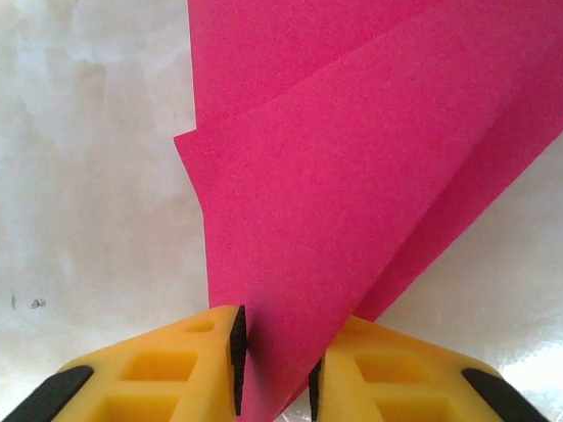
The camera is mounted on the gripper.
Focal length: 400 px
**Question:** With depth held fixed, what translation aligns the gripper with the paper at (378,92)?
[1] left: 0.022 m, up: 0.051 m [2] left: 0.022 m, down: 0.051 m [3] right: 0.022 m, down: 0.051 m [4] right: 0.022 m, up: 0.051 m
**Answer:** [4] right: 0.022 m, up: 0.051 m

